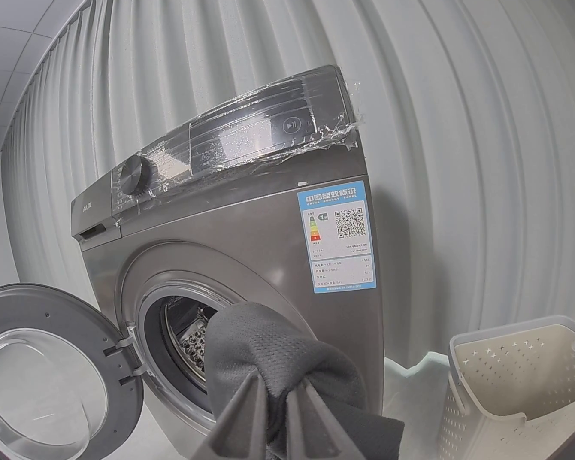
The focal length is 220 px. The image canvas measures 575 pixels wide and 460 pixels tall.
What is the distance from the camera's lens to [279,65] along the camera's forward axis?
0.75 m

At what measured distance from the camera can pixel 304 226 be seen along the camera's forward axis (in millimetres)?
231

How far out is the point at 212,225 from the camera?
10.36 inches

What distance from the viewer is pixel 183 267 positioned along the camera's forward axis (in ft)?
0.99

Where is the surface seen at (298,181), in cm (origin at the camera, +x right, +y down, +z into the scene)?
(1.1, -4.9, 22.6)

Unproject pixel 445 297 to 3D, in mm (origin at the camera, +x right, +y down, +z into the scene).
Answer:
(599, 238, 720)

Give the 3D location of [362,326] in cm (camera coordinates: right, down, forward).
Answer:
(8.5, 10.6, 23.0)

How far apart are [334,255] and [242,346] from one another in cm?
15.7

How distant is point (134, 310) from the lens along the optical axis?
368 mm

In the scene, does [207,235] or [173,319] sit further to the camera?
[173,319]

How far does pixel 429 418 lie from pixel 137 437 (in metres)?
1.05

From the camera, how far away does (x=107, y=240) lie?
33.8 cm

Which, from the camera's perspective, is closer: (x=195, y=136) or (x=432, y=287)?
(x=195, y=136)

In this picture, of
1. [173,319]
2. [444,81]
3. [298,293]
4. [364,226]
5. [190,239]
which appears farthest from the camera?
[444,81]

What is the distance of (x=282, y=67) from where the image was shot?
75.8cm

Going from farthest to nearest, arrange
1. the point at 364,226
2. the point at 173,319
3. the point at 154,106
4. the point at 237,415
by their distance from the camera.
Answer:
1. the point at 154,106
2. the point at 173,319
3. the point at 364,226
4. the point at 237,415

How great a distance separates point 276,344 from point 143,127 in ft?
3.81

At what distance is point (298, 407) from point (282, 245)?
0.19 m

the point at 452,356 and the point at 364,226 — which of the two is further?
the point at 452,356

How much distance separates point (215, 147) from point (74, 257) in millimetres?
1748

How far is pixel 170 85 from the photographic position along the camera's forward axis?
81.8 cm

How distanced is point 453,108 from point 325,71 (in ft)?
2.20

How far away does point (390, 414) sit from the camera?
557 mm
